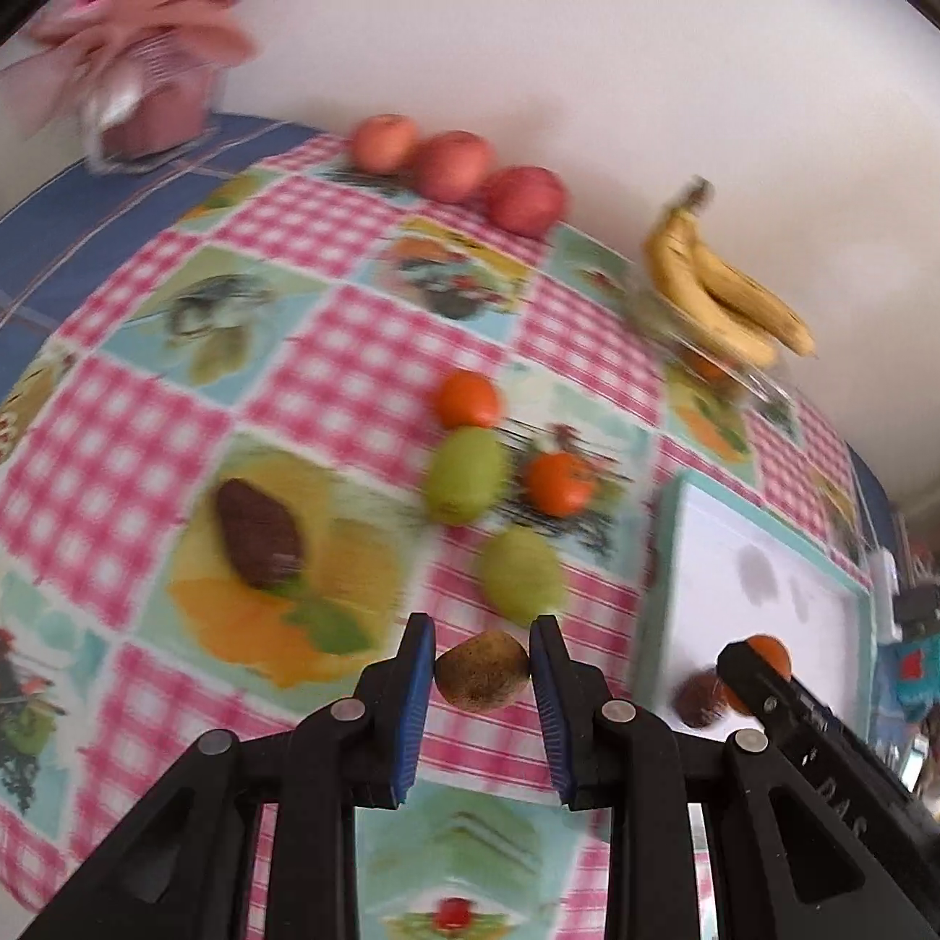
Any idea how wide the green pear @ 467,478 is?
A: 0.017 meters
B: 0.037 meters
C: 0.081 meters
B
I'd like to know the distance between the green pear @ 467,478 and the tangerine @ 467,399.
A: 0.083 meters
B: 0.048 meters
B
